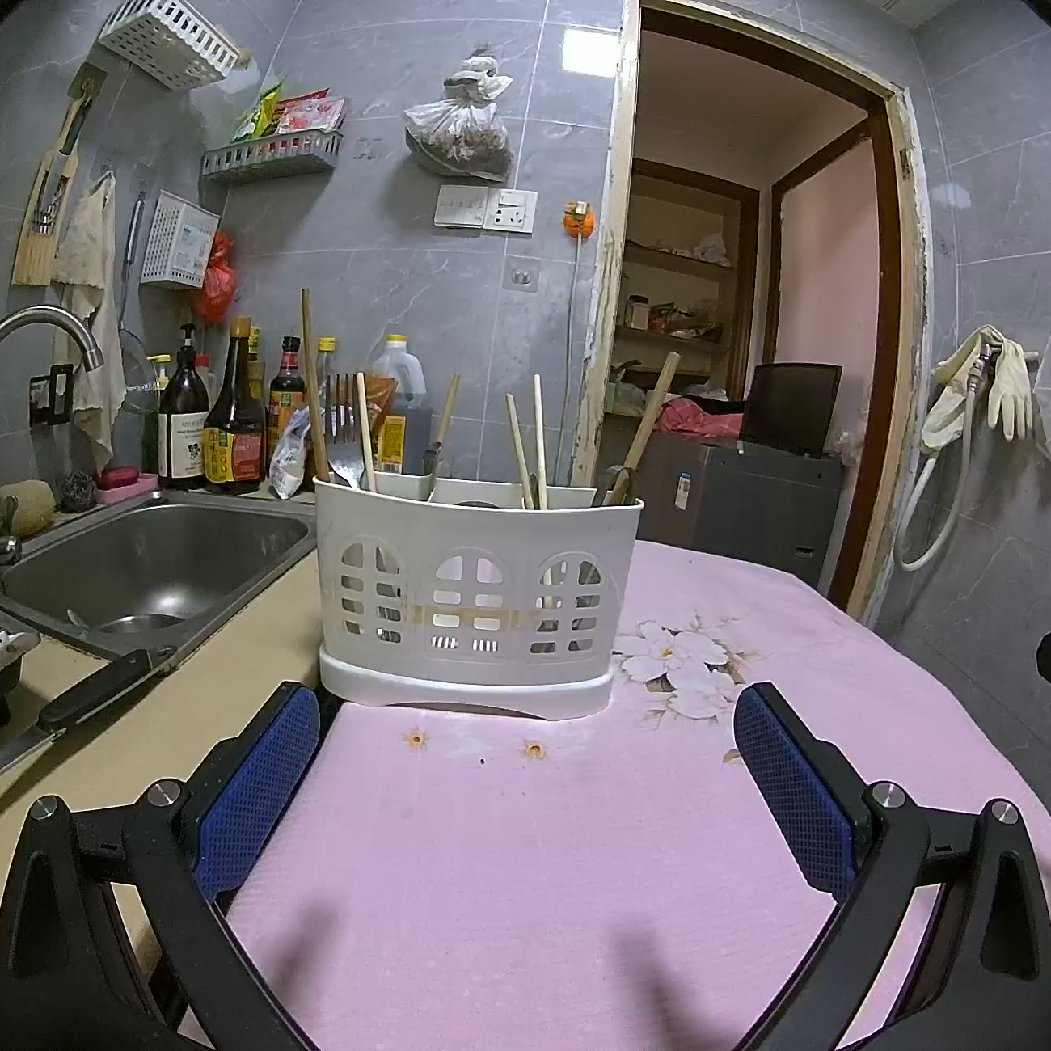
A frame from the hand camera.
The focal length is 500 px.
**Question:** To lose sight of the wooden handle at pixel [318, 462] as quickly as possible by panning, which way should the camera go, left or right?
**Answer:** right

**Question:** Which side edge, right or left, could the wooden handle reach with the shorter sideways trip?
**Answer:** left

